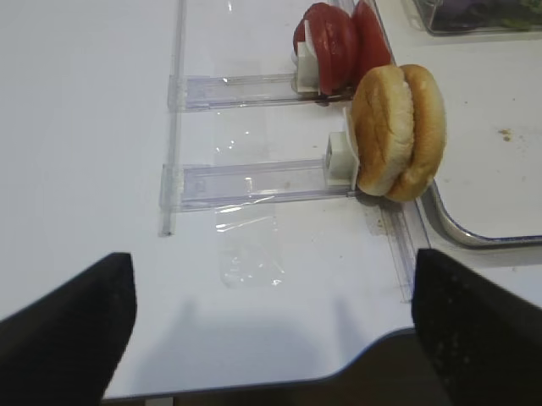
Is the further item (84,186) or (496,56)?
(496,56)

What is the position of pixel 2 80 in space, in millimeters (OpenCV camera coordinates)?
(-251, -96, 391)

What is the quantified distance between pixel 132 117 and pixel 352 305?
0.240 m

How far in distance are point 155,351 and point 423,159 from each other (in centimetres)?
20.1

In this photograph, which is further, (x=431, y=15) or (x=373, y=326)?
(x=431, y=15)

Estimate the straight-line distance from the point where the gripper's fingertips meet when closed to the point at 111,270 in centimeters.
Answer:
4.5

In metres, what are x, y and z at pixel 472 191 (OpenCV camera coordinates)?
(0.152, 0.006, 0.316)

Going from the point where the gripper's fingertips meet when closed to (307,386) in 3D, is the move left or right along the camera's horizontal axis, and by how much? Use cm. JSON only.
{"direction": "right", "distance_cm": 2.0}

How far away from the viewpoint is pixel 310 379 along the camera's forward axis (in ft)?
0.818

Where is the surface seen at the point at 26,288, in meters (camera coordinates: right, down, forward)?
(-0.165, 0.071, 0.281)

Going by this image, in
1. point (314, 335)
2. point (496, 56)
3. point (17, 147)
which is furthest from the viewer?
point (496, 56)

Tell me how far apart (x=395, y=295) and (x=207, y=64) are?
26.8 cm

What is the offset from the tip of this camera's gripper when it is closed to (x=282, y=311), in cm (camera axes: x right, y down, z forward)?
(0.6, 5.5, 15.0)

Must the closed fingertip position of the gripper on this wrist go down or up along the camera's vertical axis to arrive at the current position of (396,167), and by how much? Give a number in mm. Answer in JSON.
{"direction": "up", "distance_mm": 38}

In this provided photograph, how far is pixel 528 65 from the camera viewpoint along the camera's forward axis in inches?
15.35

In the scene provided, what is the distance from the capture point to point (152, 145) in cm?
34.6

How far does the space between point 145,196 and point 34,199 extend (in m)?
0.084

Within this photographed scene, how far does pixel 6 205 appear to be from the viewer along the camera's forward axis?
1.039 feet

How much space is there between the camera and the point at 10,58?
1.339 ft

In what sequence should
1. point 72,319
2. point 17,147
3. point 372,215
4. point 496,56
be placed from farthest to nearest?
1. point 496,56
2. point 17,147
3. point 372,215
4. point 72,319

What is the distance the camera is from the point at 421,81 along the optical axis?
0.837 ft

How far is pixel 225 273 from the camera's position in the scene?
0.286 metres

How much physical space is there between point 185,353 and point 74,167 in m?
0.176

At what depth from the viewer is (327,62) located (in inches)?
12.90

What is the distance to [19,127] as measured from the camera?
0.359 meters

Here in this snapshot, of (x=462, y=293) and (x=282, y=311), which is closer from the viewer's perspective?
(x=462, y=293)

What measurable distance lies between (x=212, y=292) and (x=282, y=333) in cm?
5.3
